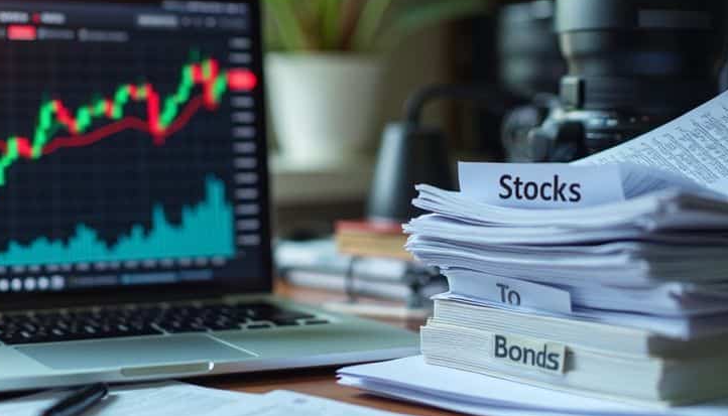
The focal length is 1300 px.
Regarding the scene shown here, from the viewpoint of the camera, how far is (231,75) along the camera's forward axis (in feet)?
3.70

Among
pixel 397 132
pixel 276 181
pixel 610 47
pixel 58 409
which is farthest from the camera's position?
pixel 276 181

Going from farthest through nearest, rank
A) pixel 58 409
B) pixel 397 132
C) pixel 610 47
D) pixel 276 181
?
pixel 276 181 > pixel 397 132 > pixel 610 47 > pixel 58 409

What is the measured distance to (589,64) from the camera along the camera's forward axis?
101 cm

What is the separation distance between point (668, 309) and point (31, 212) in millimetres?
528

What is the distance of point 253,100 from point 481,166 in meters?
0.36

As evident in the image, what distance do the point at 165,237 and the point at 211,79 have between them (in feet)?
0.48

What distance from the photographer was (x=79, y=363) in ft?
2.72

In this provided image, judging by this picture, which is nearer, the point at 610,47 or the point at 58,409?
the point at 58,409

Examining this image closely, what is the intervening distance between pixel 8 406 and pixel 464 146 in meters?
1.97

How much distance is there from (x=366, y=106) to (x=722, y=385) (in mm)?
1586

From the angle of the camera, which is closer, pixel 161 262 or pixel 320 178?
pixel 161 262

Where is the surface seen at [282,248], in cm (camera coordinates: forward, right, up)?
(141, -9, -4)

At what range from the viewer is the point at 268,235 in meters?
1.12

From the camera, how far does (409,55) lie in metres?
2.70

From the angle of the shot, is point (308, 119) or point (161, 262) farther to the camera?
point (308, 119)

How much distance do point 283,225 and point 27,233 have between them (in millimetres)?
1213

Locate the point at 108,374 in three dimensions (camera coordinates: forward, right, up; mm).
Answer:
(805, -160, -104)

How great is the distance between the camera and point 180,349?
889 mm

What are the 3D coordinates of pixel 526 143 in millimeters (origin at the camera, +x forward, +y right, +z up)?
(1050, 130, 52)

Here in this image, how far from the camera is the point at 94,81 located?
1070 millimetres

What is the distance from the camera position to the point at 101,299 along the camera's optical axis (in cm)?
105

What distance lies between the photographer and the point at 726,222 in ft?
2.47
